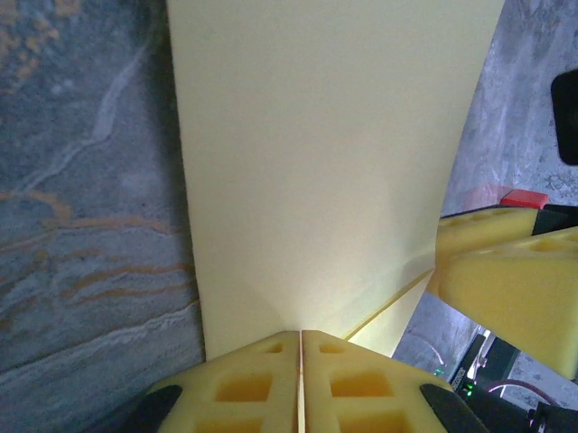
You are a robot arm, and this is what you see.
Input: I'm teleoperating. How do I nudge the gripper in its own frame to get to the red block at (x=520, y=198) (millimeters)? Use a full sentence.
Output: Shift 199 millimeters to the right, 48 millimeters down and 223 millimeters forward.
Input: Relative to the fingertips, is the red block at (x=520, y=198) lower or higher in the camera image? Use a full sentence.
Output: The red block at (x=520, y=198) is higher in the camera image.
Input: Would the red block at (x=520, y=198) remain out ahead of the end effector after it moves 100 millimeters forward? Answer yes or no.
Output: yes
